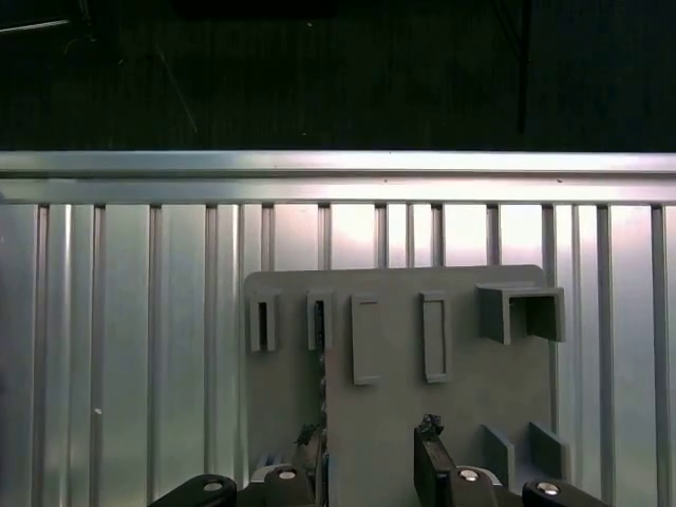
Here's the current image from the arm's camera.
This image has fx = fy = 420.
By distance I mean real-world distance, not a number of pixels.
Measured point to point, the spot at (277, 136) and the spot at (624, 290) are 36 in apart.
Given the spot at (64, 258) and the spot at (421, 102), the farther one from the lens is the spot at (421, 102).
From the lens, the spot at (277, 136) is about 42 in away.
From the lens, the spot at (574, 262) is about 12 in away.
